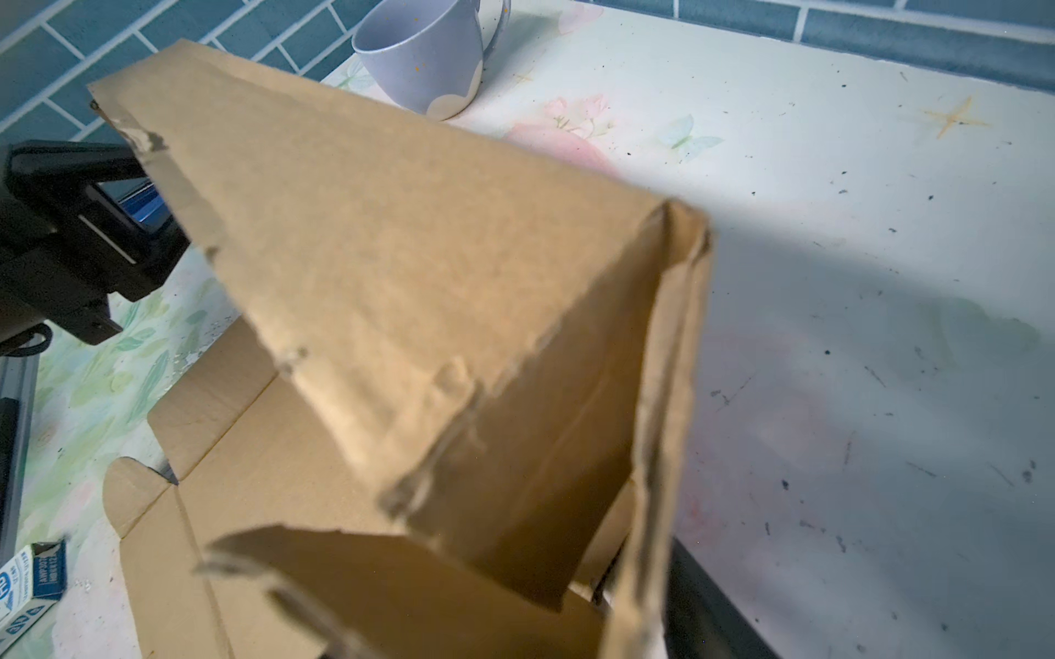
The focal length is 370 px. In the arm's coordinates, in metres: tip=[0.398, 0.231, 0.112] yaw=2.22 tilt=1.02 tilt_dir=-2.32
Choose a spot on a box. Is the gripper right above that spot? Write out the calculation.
Box: at (467, 291)
Going straight down, the gripper lands at: (592, 563)
Offset right in the image ≈ 0.010 m, ignoring height (the point only appears left of the landing spot because of the viewpoint)
Offset up in the image ≈ 0.026 m
Image right, in the arm's axes = (cos(yaw), sin(yaw)) = (cos(2.22), sin(2.22)) = (-0.605, 0.797)
Image up, in the arm's axes = (-sin(yaw), cos(yaw)) = (-0.797, -0.605)
Move = offset right × image right + offset up × image up = 0.010 × (-0.605, 0.797) + 0.026 × (-0.797, -0.605) = (-0.027, -0.008) m
Target = tip + move = (0.398, 0.231) + (-0.027, -0.008) = (0.371, 0.223) m
Length of the move = √((-0.027)² + (-0.008)²) = 0.028 m
Lined up (within 0.02 m)? 0.028 ≥ 0.02, so no
